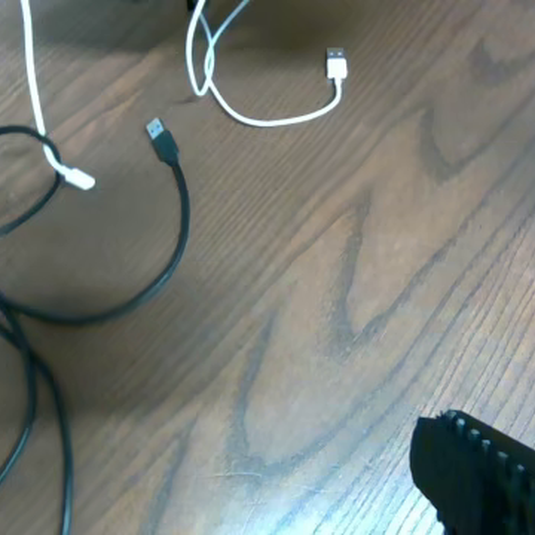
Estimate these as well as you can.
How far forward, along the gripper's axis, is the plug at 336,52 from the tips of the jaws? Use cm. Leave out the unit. 33.2
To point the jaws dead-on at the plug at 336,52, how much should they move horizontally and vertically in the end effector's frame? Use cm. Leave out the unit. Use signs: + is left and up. (-10.5, 5.9)
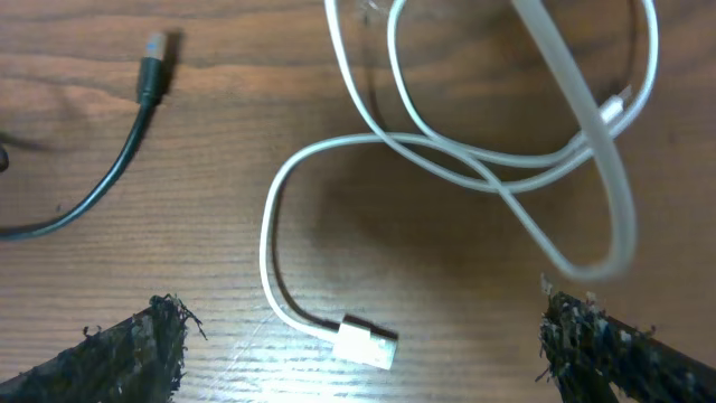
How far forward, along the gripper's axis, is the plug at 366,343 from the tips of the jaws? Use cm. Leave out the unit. 4.7
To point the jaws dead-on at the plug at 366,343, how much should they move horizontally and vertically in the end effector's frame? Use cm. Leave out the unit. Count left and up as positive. (-0.5, -5.2)
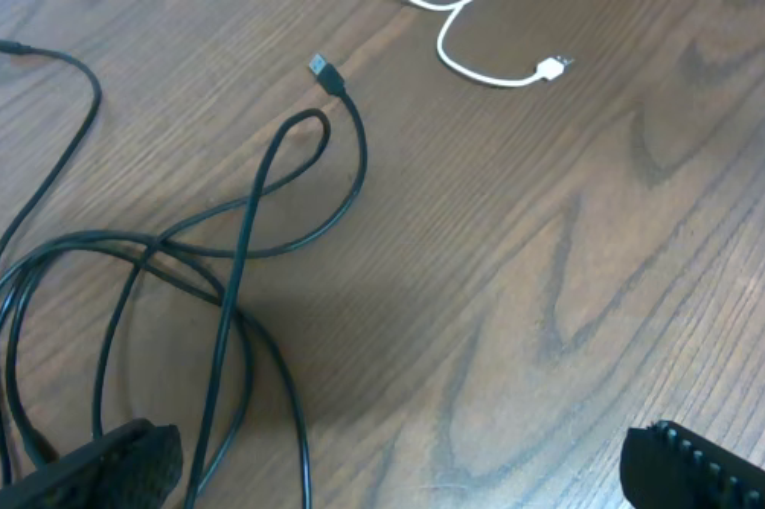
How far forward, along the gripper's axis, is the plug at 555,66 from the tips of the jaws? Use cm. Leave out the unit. 32.4
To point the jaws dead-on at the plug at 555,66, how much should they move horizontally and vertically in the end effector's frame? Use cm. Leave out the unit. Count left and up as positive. (-11.1, 5.1)
